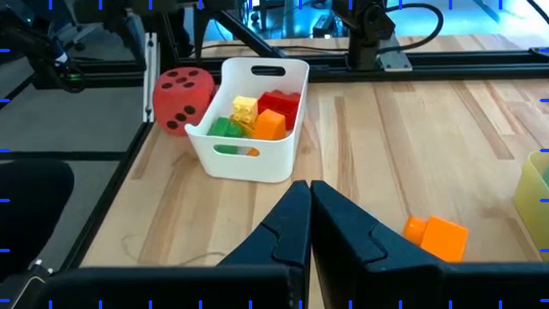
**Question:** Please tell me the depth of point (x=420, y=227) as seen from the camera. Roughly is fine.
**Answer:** Looks like 14 in.

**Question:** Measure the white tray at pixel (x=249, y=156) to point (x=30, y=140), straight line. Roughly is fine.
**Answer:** Straight line: 80 in.

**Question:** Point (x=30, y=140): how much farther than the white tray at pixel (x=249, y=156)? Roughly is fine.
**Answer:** by 59 in

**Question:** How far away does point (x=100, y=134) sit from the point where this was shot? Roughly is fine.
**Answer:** Roughly 75 in from the viewpoint.

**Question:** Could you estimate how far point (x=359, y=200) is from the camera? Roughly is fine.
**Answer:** That's 16 in.

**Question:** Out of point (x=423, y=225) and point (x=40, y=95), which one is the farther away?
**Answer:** That's point (x=40, y=95).

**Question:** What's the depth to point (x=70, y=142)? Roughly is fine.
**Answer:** It's about 73 in away.

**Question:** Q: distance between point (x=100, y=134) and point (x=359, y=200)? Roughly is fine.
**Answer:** Just about 73 in.

